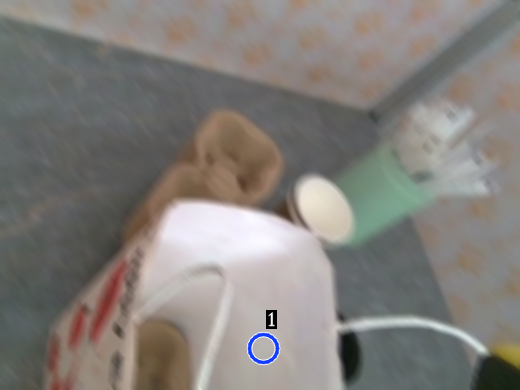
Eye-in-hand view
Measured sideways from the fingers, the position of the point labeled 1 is 23 mm to the right.
